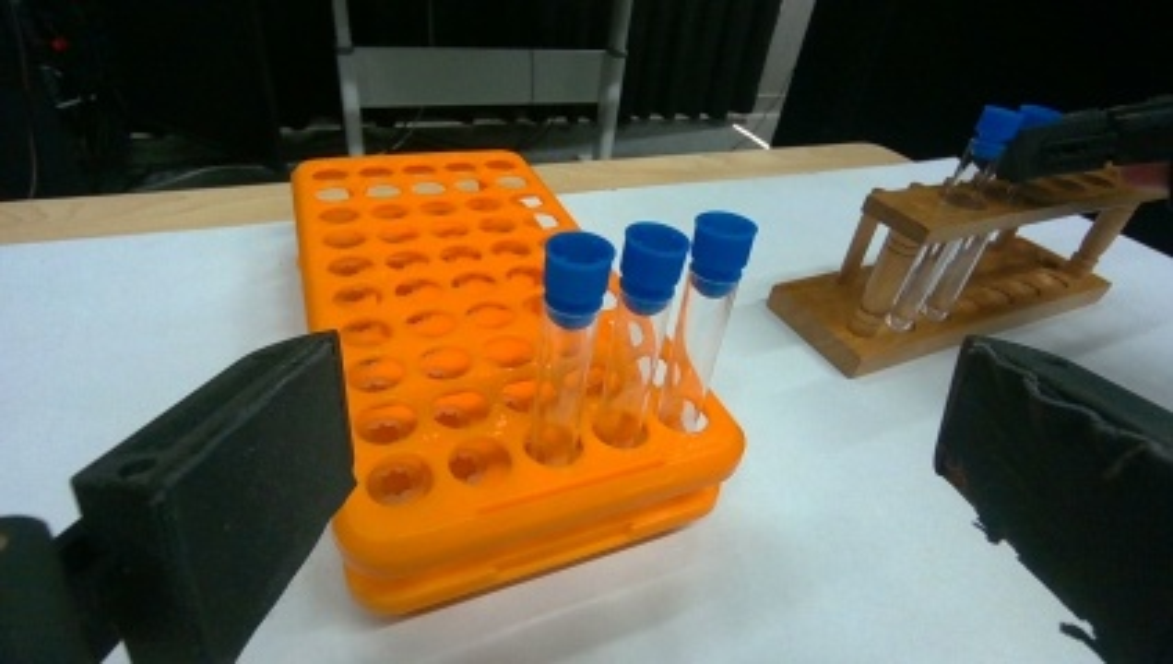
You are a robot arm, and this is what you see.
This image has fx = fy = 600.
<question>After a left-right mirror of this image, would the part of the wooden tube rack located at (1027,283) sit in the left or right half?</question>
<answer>Left.</answer>
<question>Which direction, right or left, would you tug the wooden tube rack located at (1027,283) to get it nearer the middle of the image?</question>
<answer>Left.</answer>
